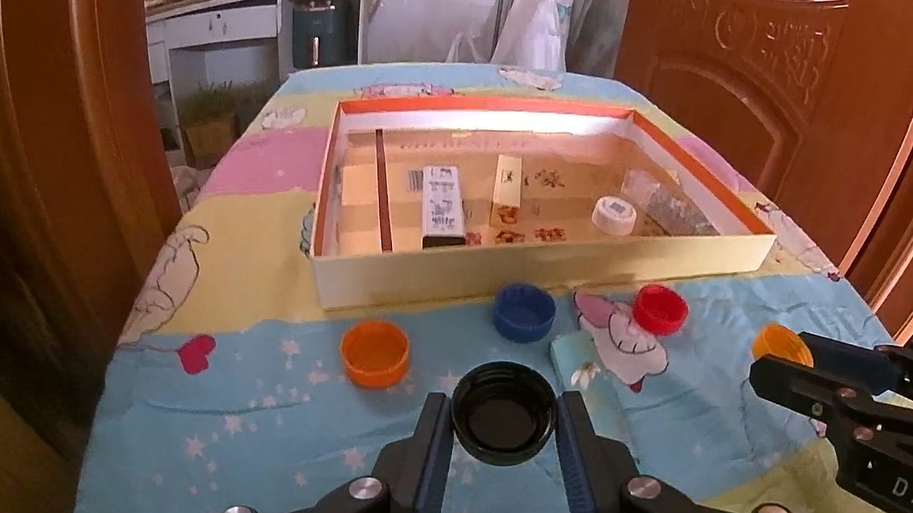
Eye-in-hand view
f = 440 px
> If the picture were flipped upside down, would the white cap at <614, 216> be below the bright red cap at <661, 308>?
yes
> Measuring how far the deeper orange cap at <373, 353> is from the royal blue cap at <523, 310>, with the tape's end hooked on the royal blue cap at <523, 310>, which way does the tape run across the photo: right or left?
left
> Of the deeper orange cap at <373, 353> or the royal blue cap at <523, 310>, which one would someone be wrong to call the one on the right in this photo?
the deeper orange cap
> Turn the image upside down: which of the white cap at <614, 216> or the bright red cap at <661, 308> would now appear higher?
the bright red cap
